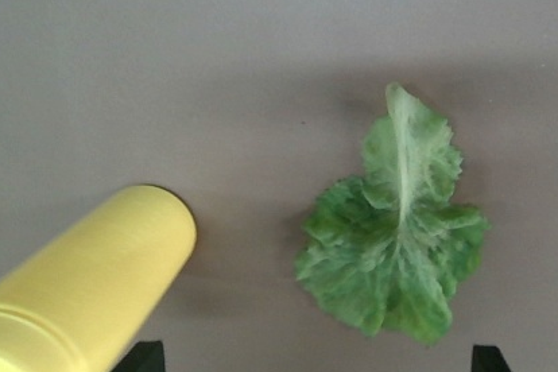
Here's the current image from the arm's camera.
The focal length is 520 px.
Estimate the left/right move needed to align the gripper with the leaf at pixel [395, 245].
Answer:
Approximately 3.6 cm to the right.
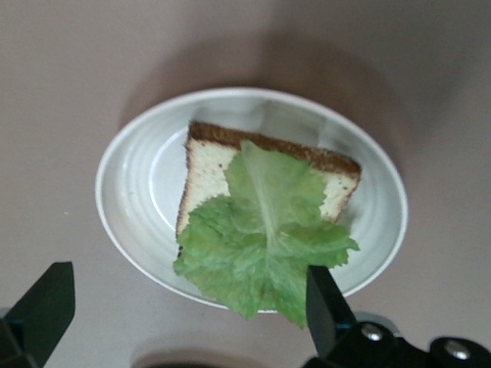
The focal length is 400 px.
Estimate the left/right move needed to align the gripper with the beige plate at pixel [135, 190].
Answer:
Approximately 4.6 cm to the left.
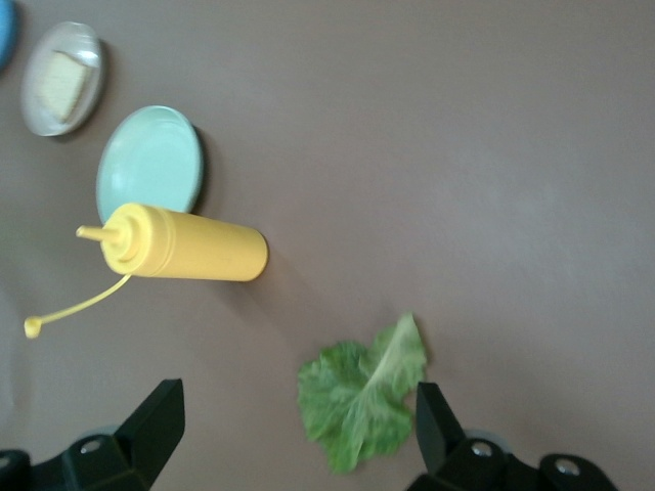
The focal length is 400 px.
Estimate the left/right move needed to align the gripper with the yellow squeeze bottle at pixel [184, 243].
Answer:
Approximately 11.6 cm to the left.
